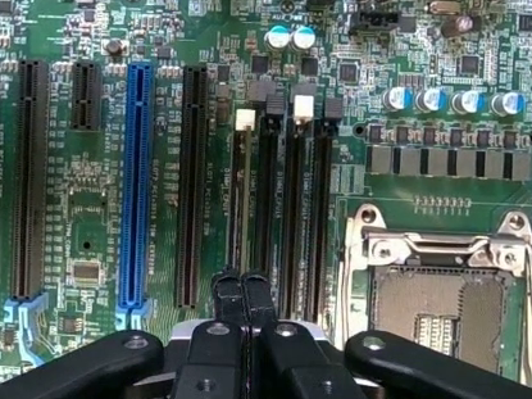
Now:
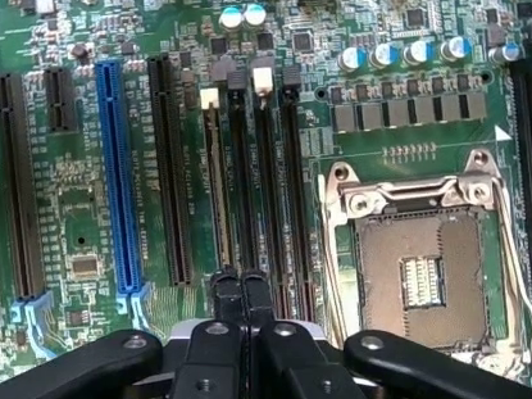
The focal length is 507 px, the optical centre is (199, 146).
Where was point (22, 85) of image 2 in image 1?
[48, 74]
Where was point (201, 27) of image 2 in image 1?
[245, 42]
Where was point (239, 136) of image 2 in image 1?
[268, 162]
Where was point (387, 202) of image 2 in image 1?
[412, 253]
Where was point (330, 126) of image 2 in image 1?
[363, 165]
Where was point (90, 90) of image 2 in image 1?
[118, 90]
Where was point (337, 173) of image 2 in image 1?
[364, 215]
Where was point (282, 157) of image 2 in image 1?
[309, 190]
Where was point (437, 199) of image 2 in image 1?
[464, 258]
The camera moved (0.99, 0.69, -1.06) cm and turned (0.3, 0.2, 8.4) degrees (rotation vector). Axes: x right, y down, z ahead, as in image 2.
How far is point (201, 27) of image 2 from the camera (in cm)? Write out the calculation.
Match in image 1: (245, 42)
Lens distortion: small
With the camera's turn undone = (245, 42) rotated by (-0.3, -0.2, -8.4) degrees = (228, 39)
Parallax in x = 228 - 201 = 27 px
Pixels from centre = 228 - 199 = 29 px
Depth = (focal length × move right - pixels from centre × move ahead) / parallax = (507 × 0.99 - 29 × (-1.06)) / 27 = (501.93 - (-30.74)) / 27 = 532.67 / 27 = 19.7 cm
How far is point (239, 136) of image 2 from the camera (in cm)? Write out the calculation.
Match in image 1: (268, 162)
Lens distortion: small
With the camera's turn undone = (268, 162) rotated by (-0.3, -0.2, -8.4) degrees = (268, 155)
Parallax in x = 268 - 239 = 29 px
Pixels from centre = 268 - 199 = 69 px
Depth = (focal length × move right - pixels from centre × move ahead) / parallax = (507 × 0.99 - 69 × (-1.06)) / 29 = (501.93 - (-73.14)) / 29 = 575.07 / 29 = 19.8 cm
